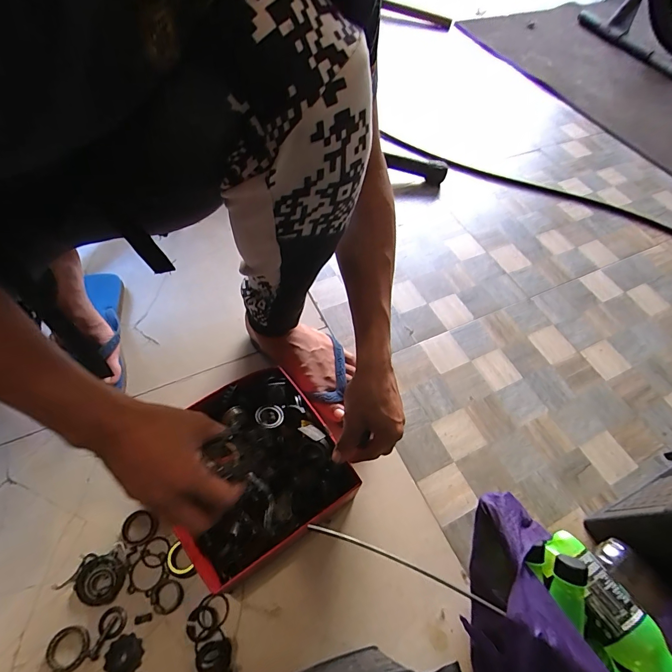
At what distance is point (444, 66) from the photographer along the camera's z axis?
1464mm

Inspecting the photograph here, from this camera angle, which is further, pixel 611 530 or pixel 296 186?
pixel 611 530

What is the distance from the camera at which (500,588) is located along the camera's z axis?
1.220ft

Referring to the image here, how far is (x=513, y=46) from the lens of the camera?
135.5 centimetres

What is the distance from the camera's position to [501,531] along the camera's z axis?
0.380 metres

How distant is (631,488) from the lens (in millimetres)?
569

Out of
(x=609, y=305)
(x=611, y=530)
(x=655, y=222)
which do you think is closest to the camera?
(x=611, y=530)

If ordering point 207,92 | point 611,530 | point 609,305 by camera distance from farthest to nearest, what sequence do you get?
1. point 609,305
2. point 611,530
3. point 207,92

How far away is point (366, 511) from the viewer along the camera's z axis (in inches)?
20.50

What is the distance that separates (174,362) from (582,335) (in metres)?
0.749

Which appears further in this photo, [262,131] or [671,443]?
[671,443]

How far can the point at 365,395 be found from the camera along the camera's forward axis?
445mm

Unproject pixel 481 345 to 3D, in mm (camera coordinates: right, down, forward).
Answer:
(265, 17, 692)

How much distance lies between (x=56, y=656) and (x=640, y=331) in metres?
1.001

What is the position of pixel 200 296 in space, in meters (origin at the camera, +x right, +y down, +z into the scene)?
(-0.257, -0.074, 0.722)

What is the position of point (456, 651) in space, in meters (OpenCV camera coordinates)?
(0.140, 0.367, 0.441)

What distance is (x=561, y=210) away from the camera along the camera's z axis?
2.945ft

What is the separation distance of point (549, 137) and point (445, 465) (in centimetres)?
101.5

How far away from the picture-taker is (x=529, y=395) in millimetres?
638

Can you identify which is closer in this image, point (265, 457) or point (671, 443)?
point (265, 457)

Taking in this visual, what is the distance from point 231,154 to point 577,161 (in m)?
1.073

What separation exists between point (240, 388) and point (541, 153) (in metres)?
1.031

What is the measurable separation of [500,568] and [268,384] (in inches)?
13.36
